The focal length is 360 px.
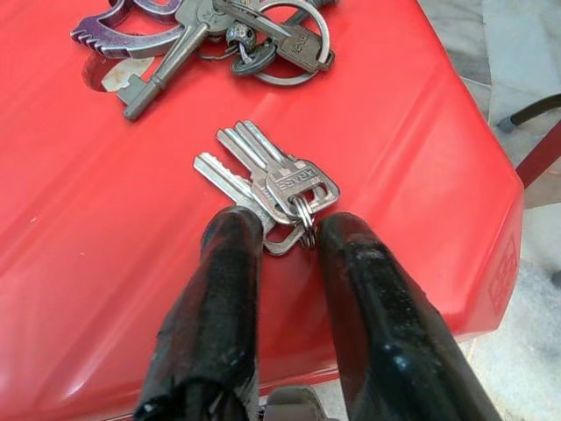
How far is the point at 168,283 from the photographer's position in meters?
0.105

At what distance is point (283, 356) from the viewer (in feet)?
0.321

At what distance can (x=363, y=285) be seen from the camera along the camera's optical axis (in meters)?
0.064

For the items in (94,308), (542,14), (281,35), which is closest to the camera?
(94,308)

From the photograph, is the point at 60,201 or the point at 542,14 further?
the point at 542,14

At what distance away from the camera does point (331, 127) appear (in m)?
0.126

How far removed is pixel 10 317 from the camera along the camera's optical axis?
0.104 meters

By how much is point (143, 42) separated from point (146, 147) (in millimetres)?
41

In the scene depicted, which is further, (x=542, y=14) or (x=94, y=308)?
(x=542, y=14)

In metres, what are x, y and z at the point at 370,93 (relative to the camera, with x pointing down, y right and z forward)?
(-0.042, 0.035, 0.131)

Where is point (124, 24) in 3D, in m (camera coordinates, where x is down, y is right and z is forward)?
(-0.076, -0.065, 0.147)

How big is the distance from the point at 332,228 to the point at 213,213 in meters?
0.044

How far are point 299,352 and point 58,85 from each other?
0.135m

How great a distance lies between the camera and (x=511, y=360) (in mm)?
489

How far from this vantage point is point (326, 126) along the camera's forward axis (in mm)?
127

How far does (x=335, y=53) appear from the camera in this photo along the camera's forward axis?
13.7 centimetres

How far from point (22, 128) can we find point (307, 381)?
142 mm

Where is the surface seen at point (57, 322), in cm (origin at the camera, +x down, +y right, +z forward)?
(3.5, -6.5, 10.3)

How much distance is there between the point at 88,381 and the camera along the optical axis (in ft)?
0.315

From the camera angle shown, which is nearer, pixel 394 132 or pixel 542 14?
pixel 394 132

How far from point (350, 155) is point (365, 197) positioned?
0.017 meters

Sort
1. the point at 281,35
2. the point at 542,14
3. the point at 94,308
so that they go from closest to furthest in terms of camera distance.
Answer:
the point at 94,308
the point at 281,35
the point at 542,14
